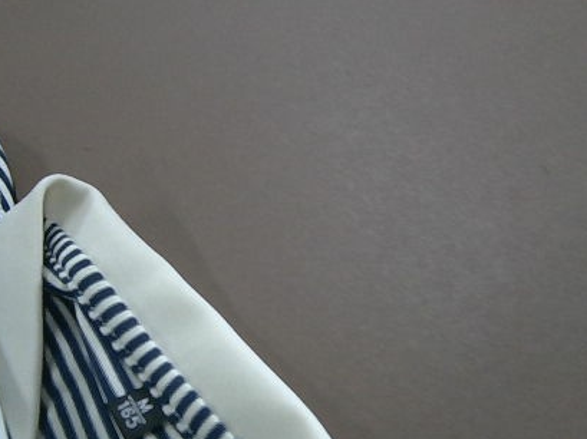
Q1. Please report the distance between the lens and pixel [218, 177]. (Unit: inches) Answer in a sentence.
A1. The estimated depth of pixel [218, 177] from the camera is 9.9 in.

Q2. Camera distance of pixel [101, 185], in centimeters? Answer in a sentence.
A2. Pixel [101, 185] is at a depth of 26.3 cm.

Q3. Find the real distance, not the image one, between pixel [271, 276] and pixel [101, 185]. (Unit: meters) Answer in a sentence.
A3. Measured point to point, pixel [271, 276] and pixel [101, 185] are 0.087 m apart.

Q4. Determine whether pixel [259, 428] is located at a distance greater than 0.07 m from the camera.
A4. Yes

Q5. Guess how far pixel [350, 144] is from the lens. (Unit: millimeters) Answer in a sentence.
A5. The z-distance from the camera to pixel [350, 144] is 247 mm.

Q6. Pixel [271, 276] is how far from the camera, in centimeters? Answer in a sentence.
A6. Pixel [271, 276] is at a depth of 22.2 cm.

